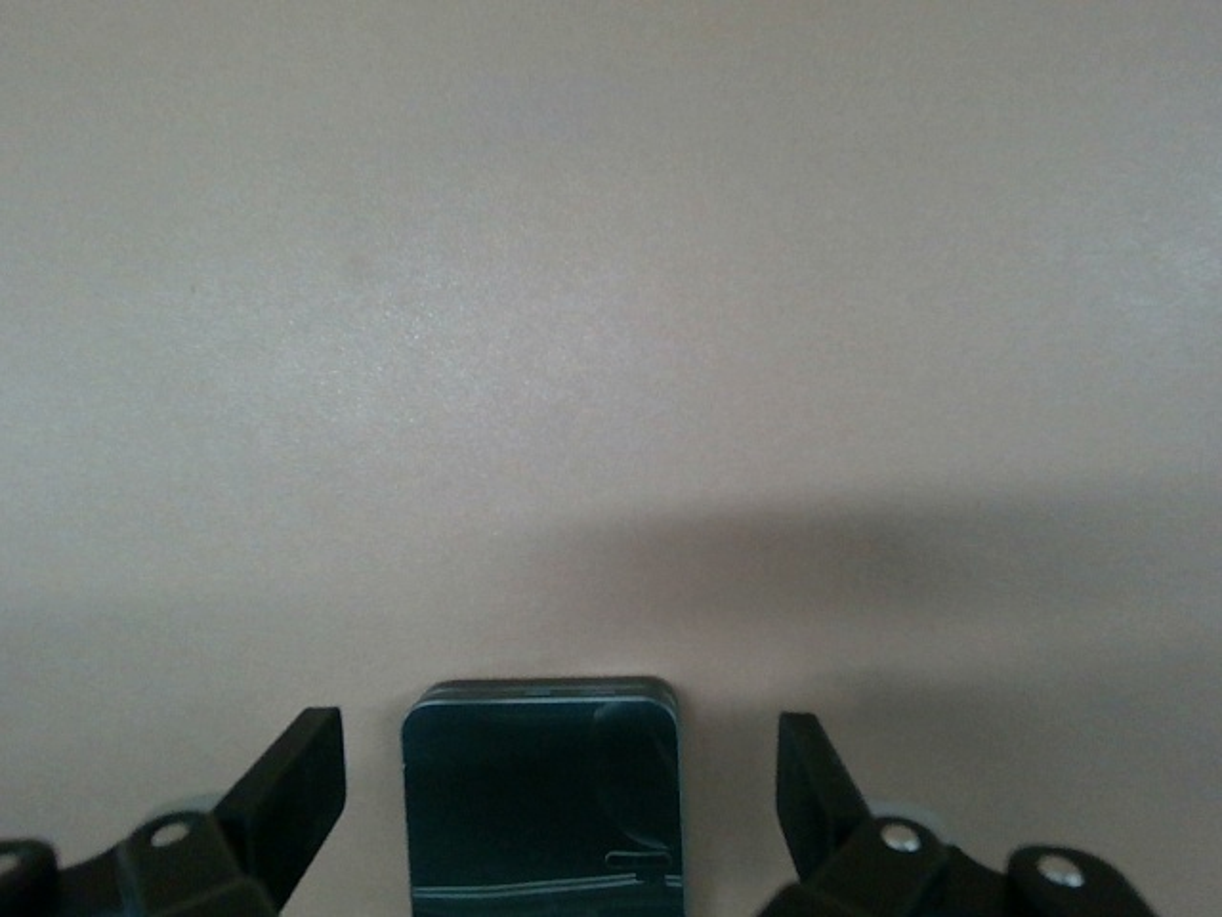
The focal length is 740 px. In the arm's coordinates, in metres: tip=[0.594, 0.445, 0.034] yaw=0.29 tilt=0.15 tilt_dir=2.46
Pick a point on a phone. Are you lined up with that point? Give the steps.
Phone: pixel (541, 784)
Spot straight below the gripper: (580, 697)
Offset right in the image: about -0.011 m
Offset up in the image: about -0.022 m
Image right, in the arm's axes = (cos(yaw), sin(yaw)) = (cos(0.29), sin(0.29)) = (0.958, 0.286)
Image up, in the arm's axes = (-sin(yaw), cos(yaw)) = (-0.286, 0.958)
Move = offset right * image right + offset up * image up = -0.011 * (0.958, 0.286) + (-0.022) * (-0.286, 0.958) = (-0.004, -0.024) m
Goal = tip + move = (0.594, 0.445) + (-0.004, -0.024) = (0.590, 0.421) m
Distance to move = sqrt((-0.004)^2 + (-0.024)^2) = 0.024 m
Lined up (within 0.02 m)? 0.024 >= 0.02, so no
